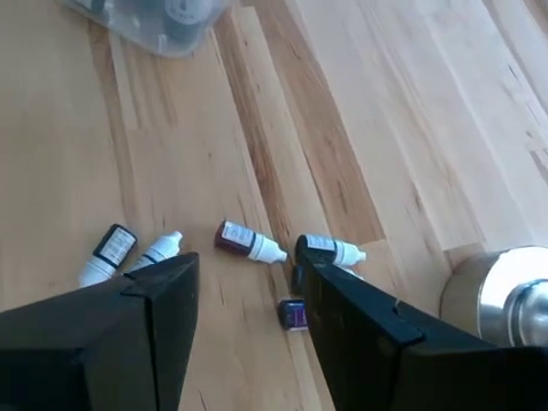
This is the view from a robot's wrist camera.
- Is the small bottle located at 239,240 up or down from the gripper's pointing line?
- down
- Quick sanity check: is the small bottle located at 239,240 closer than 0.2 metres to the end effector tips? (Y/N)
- Y
